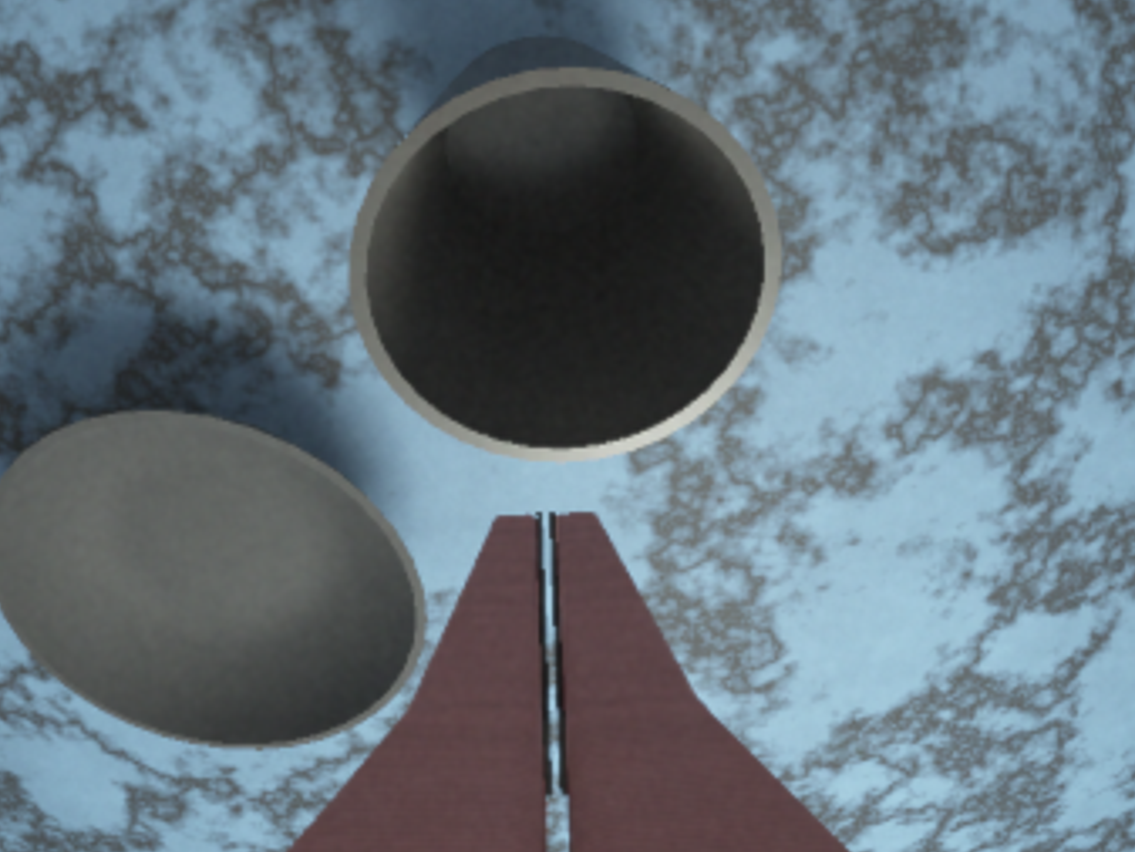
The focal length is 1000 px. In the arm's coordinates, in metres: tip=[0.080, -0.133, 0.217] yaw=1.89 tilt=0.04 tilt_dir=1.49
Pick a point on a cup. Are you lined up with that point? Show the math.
Cup: at (564, 257)
Going straight down, the gripper lands at: (511, 156)
Error right in the image ≈ 0.012 m
Error up in the image ≈ -0.022 m
Image right, in the arm's axes = (cos(yaw), sin(yaw)) = (cos(1.89), sin(1.89)) = (-0.314, 0.949)
Image up, in the arm's axes = (-sin(yaw), cos(yaw)) = (-0.949, -0.314)
Move = error right × image right + error up × image up = 0.012 × (-0.314, 0.949) + (-0.022) × (-0.949, -0.314) = (0.017, 0.018) m
Target = tip + move = (0.080, -0.133) + (0.017, 0.018) = (0.097, -0.115) m
Distance to move = √(0.017² + 0.018²) = 0.025 m
Lined up (within 0.02 m)? 0.025 ≥ 0.02, so no
